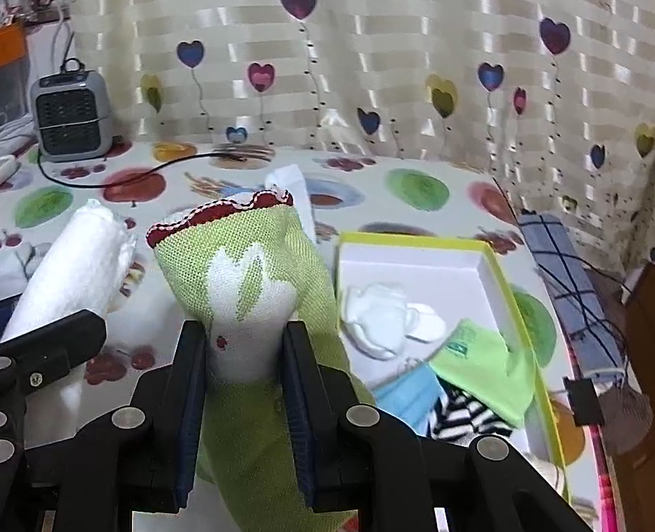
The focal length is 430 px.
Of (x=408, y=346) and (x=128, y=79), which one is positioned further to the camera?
(x=128, y=79)

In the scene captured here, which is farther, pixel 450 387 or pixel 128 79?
pixel 128 79

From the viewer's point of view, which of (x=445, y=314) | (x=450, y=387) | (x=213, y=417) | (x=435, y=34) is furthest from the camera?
(x=435, y=34)

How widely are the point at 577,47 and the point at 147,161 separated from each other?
2.467 feet

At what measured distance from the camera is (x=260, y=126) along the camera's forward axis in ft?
2.275

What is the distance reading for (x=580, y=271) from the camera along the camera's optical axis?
2.309 feet

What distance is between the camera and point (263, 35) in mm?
622

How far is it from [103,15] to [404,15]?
486 mm

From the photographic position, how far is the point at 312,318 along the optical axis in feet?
0.411

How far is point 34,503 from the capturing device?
0.188ft

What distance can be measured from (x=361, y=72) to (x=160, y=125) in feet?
1.194

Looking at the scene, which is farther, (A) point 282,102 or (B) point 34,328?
(A) point 282,102

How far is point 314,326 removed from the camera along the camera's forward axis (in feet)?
0.411

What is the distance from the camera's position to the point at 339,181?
0.547 meters

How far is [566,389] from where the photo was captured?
316 millimetres

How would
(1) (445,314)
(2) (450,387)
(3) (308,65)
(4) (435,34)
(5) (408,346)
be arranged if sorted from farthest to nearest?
(3) (308,65) > (4) (435,34) > (1) (445,314) > (5) (408,346) > (2) (450,387)

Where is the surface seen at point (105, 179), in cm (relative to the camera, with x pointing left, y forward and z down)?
(29.2, 50.9, -11.3)

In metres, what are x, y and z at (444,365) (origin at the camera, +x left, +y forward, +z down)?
(-0.084, 0.290, 0.070)

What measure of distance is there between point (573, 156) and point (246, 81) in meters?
0.632

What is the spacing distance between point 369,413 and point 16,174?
64.7 cm

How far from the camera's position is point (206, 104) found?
662 mm

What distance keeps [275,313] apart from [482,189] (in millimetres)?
508

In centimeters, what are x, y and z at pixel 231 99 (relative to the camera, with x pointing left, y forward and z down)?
(15.3, 66.1, -27.5)
